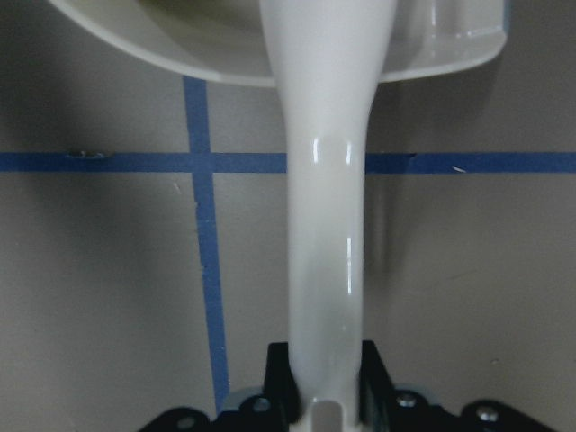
Find the distance between pixel 126,157 and the camera.
1. 35.2 cm
2. 11.1 cm
3. 62.7 cm
4. 19.7 cm
Answer:
4
I'm trying to tell which is farther from the camera, pixel 352,56 or pixel 27,342.
1. pixel 352,56
2. pixel 27,342
Answer:
2
Pixel 28,319 vs pixel 384,371: is the first one farther from the camera?
1. No
2. Yes
Answer:
2
Tell me the distance between the camera and pixel 297,138.
1. 6.5 cm
2. 11.8 cm
Answer:
2
How far away does pixel 278,170 sit from the point where this was shot?
1. 19.6 cm
2. 10.7 cm
3. 36.0 cm
4. 66.2 cm
Answer:
1
What distance separates pixel 352,56 from pixel 27,342?
1. 25.1 cm
2. 45.0 cm
Answer:
1
